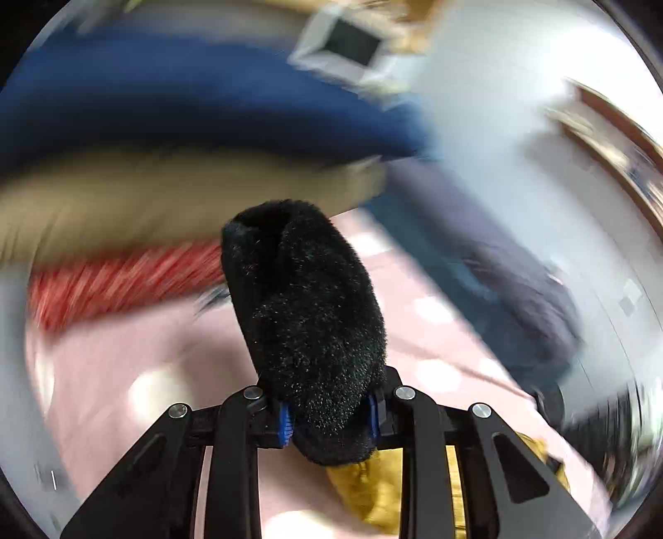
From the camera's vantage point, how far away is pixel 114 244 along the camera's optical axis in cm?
19.4

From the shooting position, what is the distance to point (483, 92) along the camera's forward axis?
1.243 meters

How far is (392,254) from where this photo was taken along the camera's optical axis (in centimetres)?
58.7

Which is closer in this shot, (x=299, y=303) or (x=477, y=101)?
(x=299, y=303)

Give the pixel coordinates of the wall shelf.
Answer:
[613,133]

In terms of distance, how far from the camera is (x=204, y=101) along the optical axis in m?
0.149

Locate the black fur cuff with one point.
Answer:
[307, 324]

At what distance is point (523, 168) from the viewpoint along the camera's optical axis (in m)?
1.153

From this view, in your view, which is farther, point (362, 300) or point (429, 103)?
point (429, 103)

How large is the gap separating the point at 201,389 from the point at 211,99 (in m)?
0.294

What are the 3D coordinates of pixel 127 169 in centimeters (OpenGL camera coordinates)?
(-19.2, 10.3, -16.5)

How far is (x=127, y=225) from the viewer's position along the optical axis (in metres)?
0.191

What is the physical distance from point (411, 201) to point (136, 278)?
3.705 feet

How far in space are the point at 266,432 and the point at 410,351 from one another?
374mm

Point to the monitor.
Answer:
(352,46)

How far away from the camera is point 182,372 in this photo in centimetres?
24.9

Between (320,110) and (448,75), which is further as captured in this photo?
(448,75)

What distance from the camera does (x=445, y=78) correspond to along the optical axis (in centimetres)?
147.0

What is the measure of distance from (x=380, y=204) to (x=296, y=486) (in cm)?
125.9

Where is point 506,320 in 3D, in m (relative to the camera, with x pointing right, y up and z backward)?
(0.647, -0.152, -0.774)
